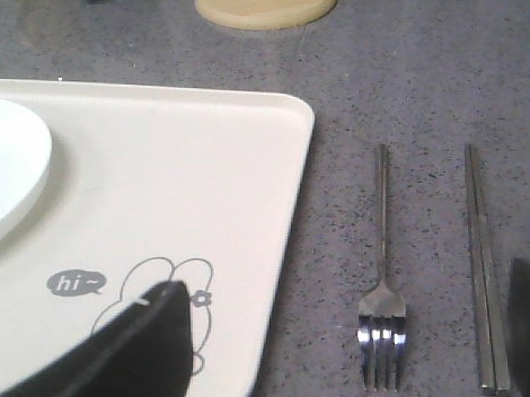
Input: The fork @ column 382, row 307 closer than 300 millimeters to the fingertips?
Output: Yes
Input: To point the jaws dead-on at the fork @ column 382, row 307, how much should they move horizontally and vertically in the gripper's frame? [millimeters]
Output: Right 17 millimeters, down 104 millimeters
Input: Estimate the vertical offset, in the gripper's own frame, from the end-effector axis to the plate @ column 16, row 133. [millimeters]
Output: Down 49 millimeters
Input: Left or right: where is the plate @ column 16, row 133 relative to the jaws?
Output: Left
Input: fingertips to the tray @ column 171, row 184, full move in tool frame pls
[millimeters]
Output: Left 118 millimeters, down 71 millimeters, forward 243 millimeters
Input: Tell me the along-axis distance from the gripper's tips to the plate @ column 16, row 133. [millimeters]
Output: Approximately 286 millimeters
